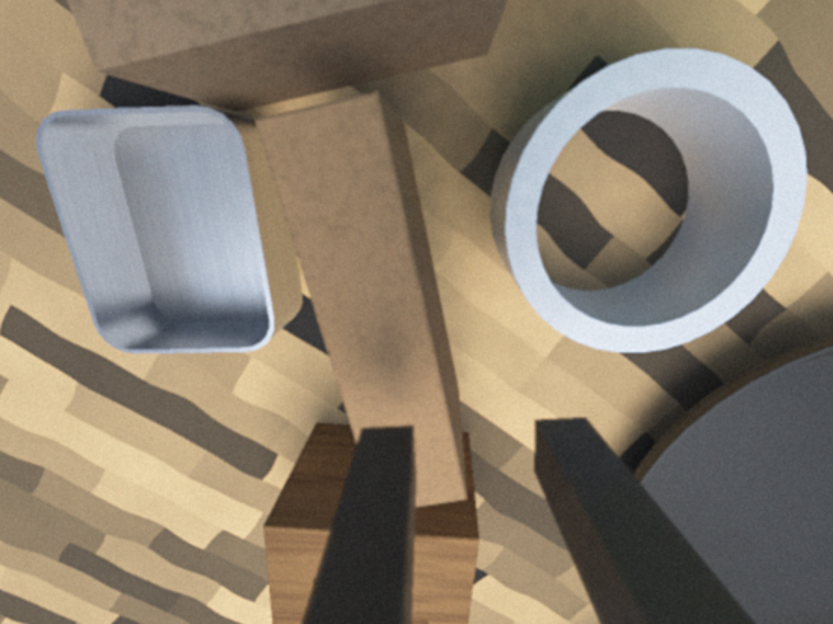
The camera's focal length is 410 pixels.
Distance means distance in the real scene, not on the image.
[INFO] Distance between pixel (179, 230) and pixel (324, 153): 11.8 centimeters
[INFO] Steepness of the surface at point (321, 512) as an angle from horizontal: 90 degrees
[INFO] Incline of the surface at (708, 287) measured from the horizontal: 90 degrees
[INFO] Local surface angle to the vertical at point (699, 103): 0 degrees
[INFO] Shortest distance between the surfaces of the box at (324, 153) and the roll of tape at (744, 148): 2.8 centimeters
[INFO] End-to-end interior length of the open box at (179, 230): 8.6 centimeters
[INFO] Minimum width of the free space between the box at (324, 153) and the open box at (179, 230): 2.2 centimeters
